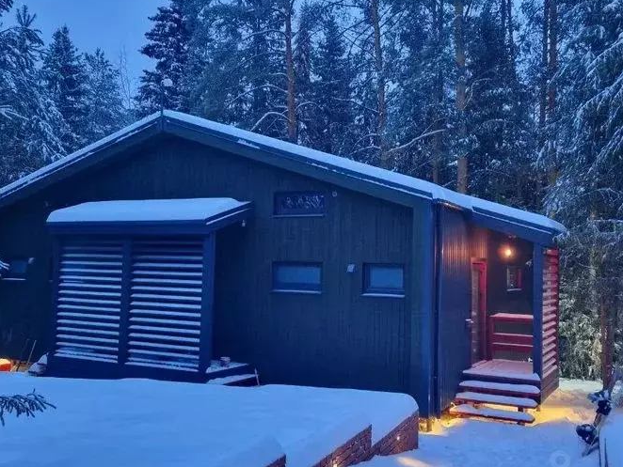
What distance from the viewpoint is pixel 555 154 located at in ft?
46.3

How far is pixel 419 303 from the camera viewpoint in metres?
9.38

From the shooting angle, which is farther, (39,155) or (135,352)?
(39,155)

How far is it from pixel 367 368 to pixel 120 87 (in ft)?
102

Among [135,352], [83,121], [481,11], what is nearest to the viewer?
[135,352]

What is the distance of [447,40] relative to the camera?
16.8 m

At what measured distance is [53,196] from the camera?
12.7 metres

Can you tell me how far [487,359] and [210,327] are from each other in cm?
622

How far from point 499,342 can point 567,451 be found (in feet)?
16.6

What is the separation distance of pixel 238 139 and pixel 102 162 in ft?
10.4

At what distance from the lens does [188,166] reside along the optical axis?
37.9 feet

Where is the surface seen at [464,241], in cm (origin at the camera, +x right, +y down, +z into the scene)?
(283, 16, 1111)

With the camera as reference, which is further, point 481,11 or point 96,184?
point 481,11

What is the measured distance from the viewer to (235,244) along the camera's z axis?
11.0 metres

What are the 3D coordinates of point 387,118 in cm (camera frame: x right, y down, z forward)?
(232, -350, 1852)

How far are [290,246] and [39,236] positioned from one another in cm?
560

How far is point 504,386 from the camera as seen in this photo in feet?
34.0

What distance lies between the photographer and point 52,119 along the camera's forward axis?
20280mm

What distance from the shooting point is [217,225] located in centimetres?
1007

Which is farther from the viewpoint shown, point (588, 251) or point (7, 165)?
point (7, 165)

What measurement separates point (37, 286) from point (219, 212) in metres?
4.98

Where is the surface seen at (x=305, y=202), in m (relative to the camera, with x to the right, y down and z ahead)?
(-0.10, -0.54, 10.57)

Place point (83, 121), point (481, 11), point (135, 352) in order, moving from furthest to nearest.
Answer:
point (83, 121), point (481, 11), point (135, 352)
